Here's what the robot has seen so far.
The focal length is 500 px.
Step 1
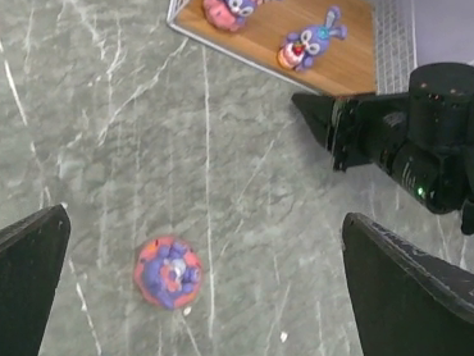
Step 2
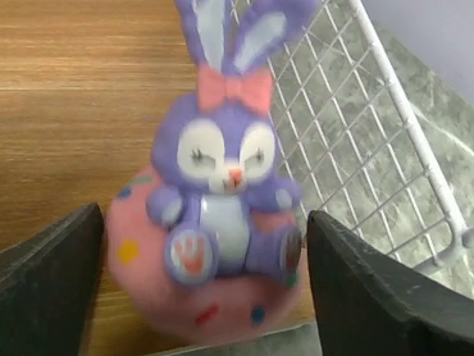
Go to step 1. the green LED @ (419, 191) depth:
0.42m
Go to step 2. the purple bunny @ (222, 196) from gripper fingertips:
0.02m
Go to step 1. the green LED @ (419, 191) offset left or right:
0.17m to the right
